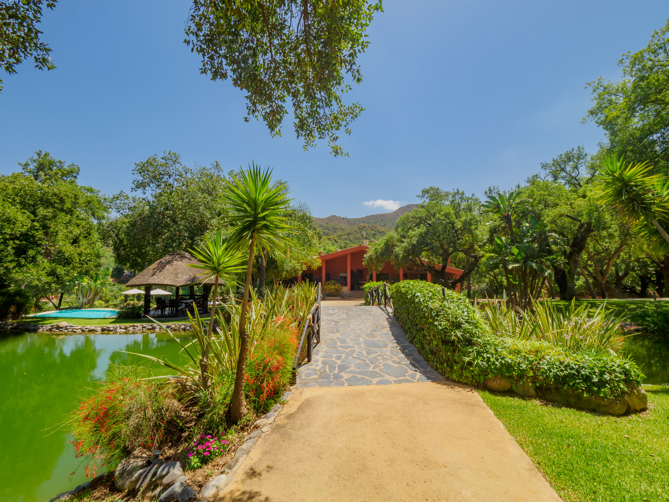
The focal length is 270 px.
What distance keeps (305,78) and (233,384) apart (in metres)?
5.49

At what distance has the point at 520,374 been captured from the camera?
4.42m

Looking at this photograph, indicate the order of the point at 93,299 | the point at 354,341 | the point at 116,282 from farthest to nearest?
1. the point at 116,282
2. the point at 93,299
3. the point at 354,341

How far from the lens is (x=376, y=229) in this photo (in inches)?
2736

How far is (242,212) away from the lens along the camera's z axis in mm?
3102

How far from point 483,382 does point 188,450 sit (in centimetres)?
469

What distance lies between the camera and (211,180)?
1828 cm

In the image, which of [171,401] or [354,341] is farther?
[354,341]

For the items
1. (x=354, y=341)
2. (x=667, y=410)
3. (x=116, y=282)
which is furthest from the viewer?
(x=116, y=282)

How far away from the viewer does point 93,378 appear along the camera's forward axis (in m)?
6.86

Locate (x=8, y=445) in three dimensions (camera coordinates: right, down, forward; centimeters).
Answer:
(-546, 325, 446)

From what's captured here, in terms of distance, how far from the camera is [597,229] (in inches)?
568

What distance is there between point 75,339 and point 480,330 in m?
15.5

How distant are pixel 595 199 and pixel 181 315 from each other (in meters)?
22.3

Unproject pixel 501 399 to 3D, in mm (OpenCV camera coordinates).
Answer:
(2661, 2369, 4238)

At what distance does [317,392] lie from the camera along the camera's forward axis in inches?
189

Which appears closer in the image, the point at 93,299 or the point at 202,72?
the point at 202,72

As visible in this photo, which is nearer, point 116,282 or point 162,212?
point 162,212

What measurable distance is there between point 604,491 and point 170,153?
2428 centimetres

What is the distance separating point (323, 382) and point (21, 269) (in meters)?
16.2

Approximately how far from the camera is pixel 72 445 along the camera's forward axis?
4516 mm

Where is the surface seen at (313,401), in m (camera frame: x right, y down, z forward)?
(-0.34, 2.50, 4.41)

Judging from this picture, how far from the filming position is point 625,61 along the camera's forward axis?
1201 cm
